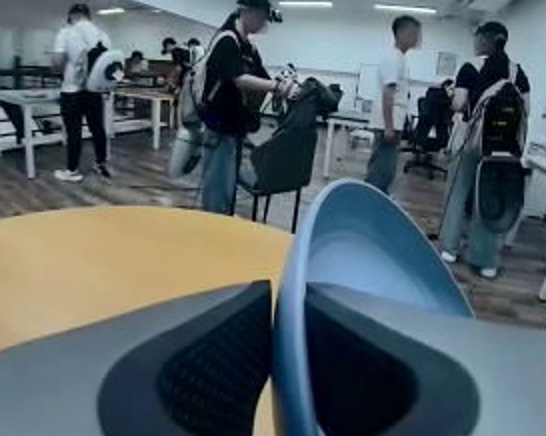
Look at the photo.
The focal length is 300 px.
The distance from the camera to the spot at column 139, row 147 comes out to 12.5 feet.
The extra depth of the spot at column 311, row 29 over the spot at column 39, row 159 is 8.1 feet.
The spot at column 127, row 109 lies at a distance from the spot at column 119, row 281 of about 17.9 feet.
